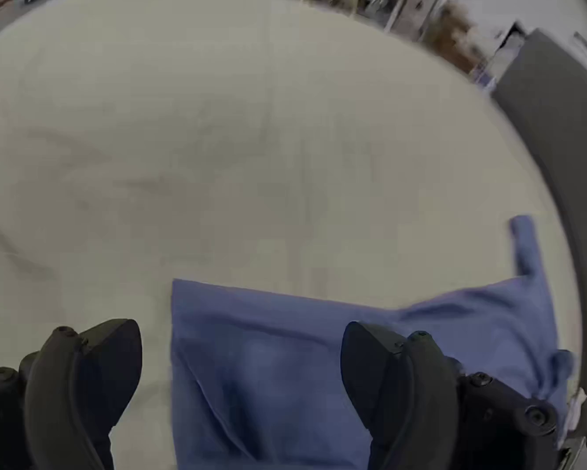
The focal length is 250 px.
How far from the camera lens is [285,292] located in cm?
18.7

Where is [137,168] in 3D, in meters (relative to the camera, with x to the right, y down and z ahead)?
(-0.138, -0.058, 0.187)

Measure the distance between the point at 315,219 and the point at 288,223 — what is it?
0.027 meters

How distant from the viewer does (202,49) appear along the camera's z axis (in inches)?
11.86

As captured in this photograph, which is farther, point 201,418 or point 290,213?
point 290,213

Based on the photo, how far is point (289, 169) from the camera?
0.240 metres

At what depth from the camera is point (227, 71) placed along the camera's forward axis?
0.948ft

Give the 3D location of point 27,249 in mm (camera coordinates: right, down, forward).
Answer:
(-213, 19, 122)

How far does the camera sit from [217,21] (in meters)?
0.369

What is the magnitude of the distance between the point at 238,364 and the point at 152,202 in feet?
0.465

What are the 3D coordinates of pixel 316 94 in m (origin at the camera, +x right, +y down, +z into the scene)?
(0.039, -0.198, 0.320)

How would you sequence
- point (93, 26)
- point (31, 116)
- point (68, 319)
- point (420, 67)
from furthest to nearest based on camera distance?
point (420, 67), point (93, 26), point (31, 116), point (68, 319)

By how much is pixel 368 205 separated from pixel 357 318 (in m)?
0.115

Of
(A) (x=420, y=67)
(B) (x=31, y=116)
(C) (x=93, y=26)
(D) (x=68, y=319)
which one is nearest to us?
(D) (x=68, y=319)

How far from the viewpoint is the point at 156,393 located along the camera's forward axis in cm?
12.7

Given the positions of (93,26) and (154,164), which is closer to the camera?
(154,164)

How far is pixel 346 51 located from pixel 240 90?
13.33 inches

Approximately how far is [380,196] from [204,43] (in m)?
0.365

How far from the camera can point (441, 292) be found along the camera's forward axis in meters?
0.239

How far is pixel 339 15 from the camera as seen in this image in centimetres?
65.0

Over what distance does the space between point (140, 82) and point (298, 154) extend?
22.4 cm

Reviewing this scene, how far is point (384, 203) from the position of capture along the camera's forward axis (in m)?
0.262
